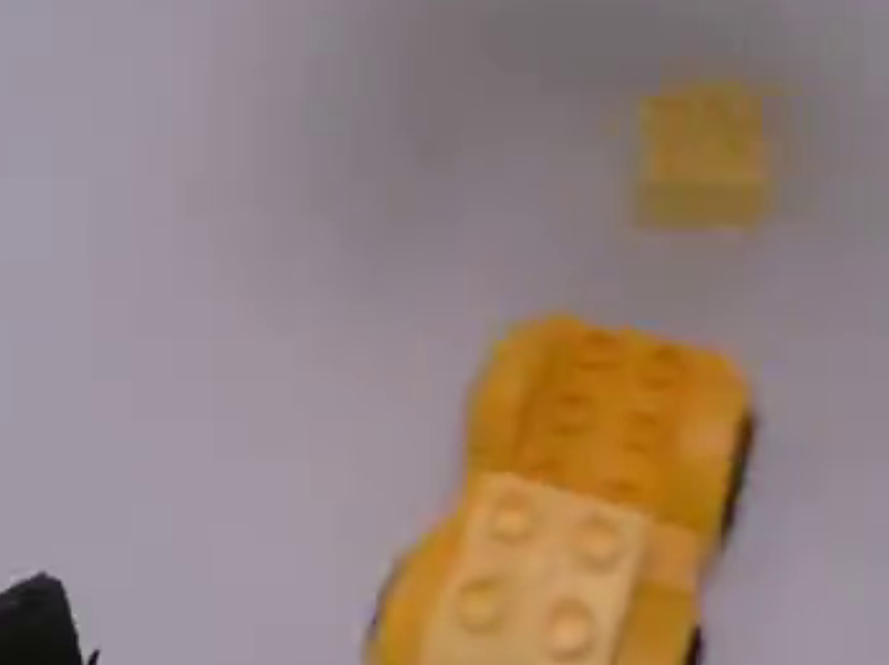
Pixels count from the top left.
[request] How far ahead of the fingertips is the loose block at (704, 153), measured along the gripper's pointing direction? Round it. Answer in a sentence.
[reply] Measured along the approach axis, the fingertips are short of the loose block at (704, 153) by 17 centimetres.
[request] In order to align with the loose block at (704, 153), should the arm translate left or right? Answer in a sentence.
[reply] To center on the loose block at (704, 153), the arm must translate right.
